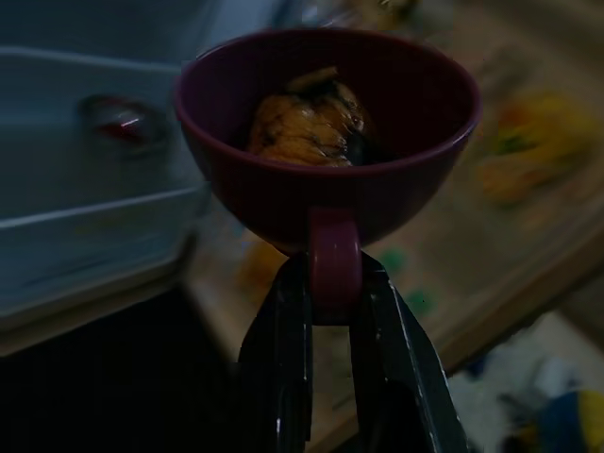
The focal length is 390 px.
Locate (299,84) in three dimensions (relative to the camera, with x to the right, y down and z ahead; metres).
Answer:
(-0.003, -0.064, 0.175)

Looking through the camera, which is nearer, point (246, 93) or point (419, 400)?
point (419, 400)

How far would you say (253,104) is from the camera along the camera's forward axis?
0.181 metres

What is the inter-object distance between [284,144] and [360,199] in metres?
0.061

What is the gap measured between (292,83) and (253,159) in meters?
0.097

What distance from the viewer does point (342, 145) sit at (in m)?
0.153

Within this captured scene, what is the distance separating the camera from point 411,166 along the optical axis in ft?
0.316

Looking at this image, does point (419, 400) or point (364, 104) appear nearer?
point (419, 400)

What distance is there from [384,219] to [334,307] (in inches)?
1.50

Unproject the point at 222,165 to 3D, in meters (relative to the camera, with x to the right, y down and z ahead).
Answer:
(-0.023, -0.016, 0.106)

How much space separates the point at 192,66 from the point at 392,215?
95 millimetres

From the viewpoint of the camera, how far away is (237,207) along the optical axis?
0.409 ft

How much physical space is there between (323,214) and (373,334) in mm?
34

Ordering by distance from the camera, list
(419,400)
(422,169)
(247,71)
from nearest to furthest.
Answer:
(419,400) → (422,169) → (247,71)

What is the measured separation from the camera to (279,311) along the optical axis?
0.077 metres

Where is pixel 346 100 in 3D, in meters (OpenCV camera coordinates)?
(0.018, -0.054, 0.166)

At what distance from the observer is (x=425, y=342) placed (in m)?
0.075

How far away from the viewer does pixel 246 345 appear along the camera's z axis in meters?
0.077

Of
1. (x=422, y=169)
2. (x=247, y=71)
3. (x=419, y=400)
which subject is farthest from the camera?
(x=247, y=71)

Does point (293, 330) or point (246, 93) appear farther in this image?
point (246, 93)

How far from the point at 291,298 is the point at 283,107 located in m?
0.106

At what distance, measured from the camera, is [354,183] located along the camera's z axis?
0.094 metres

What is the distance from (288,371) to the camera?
67 millimetres
